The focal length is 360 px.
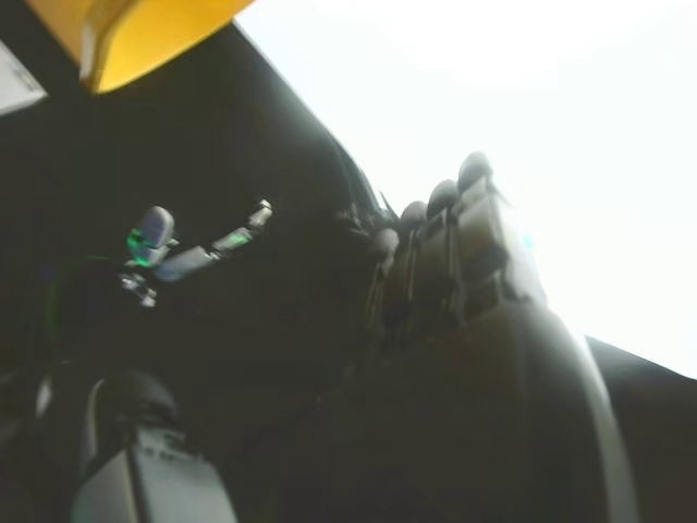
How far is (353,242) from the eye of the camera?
65.2 centimetres

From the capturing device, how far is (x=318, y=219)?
25.34 inches
